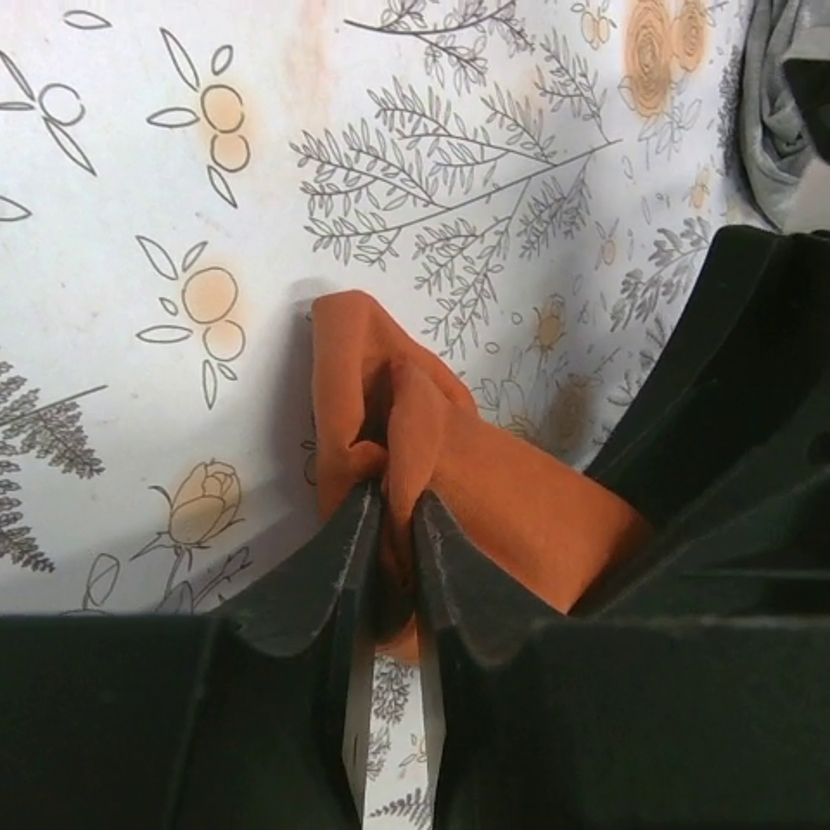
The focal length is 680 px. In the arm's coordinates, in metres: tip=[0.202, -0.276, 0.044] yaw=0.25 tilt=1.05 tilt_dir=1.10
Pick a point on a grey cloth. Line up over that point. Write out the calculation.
Grey cloth: pixel (773, 147)
Going straight down, the gripper lands at: (313, 482)
Error right in the picture ≈ 0.270 m
Error up in the picture ≈ 0.121 m
Picture right, in the arm's axes = (cos(yaw), sin(yaw)) = (cos(0.25), sin(0.25)) = (0.969, 0.247)
Picture up, in the arm's axes = (-sin(yaw), cos(yaw)) = (-0.247, 0.969)
Move = error right · picture right + error up · picture up = 0.270 · (0.969, 0.247) + 0.121 · (-0.247, 0.969) = (0.232, 0.184) m
Goal = tip + move = (0.202, -0.276) + (0.232, 0.184) = (0.434, -0.092) m
Length of the move = √(0.232² + 0.184²) = 0.296 m
Already lined up (within 0.02 m)? 0.296 ≥ 0.02, so no
